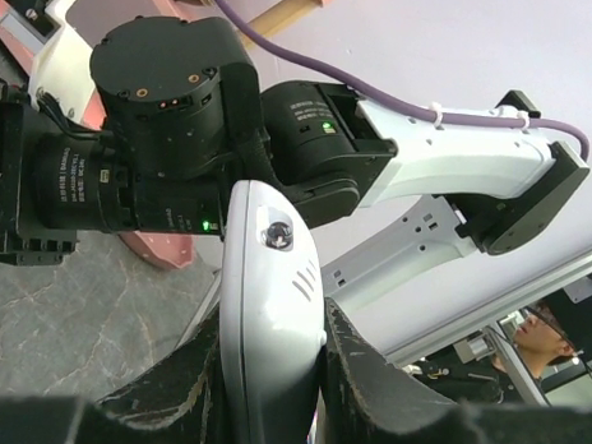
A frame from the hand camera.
Straight-line distance, pixel (x=329, y=271) to the remote control near (x=272, y=305): 42.6 centimetres.
Measured from the camera, the remote control near (x=272, y=305) is 8.5 centimetres away.
Relative to the camera, pixel (x=568, y=278) sits at a depth of 84.3 centimetres.
A string stretched from pixel (x=526, y=36) to pixel (x=574, y=431) would measure 86.2 centimetres.
